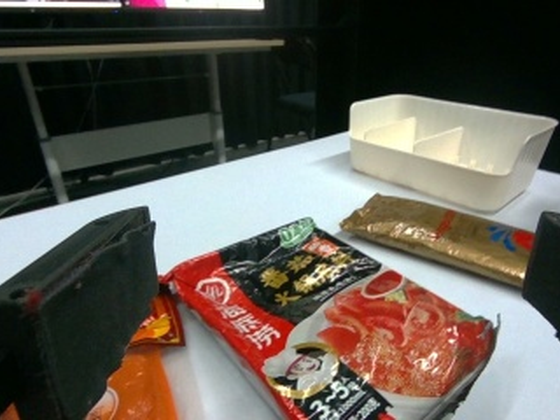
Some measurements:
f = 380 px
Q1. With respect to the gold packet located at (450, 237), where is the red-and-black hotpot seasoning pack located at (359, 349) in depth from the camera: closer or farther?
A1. closer

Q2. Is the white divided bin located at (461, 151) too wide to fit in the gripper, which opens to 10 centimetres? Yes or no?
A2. yes

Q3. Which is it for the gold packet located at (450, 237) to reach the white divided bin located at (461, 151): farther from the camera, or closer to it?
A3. farther

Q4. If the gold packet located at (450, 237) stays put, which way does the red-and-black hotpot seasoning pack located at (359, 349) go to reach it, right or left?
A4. right

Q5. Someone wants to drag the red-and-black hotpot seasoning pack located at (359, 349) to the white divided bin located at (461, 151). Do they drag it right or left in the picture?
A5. right

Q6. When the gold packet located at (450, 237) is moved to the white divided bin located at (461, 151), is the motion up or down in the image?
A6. up

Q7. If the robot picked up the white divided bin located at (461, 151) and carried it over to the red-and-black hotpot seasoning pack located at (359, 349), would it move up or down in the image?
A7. down

